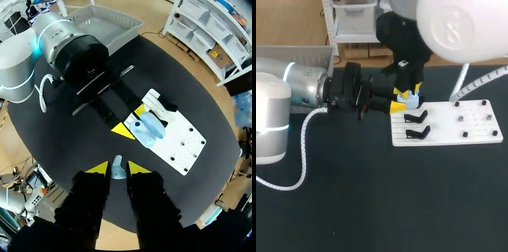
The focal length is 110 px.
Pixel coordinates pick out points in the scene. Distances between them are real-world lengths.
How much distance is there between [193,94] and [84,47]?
40.9cm

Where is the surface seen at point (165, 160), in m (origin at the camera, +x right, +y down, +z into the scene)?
(0.127, 0.111, 0.335)

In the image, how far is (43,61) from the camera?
32.4cm

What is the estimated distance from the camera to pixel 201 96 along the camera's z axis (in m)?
0.362

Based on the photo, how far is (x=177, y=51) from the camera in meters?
1.176

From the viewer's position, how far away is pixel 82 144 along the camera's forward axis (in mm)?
326

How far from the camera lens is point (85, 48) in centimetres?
9.2

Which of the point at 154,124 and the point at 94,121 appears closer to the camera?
the point at 154,124

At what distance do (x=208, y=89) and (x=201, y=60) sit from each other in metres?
0.500

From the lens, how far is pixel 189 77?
0.362 metres

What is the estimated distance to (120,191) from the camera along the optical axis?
1.079 feet

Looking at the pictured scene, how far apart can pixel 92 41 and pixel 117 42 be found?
26.5 centimetres

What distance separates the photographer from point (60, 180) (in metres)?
0.315

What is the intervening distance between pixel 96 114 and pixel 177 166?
317 millimetres

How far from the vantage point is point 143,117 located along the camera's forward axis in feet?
0.523

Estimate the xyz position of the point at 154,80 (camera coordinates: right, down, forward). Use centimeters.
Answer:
(9.9, -15.5, 35.1)

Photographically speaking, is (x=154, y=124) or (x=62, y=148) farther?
(x=62, y=148)

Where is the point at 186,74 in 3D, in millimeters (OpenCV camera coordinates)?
(245, -204, 362)

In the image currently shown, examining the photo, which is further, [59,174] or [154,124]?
[59,174]

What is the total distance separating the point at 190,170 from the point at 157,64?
1.367 ft

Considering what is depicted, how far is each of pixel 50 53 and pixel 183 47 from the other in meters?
1.732
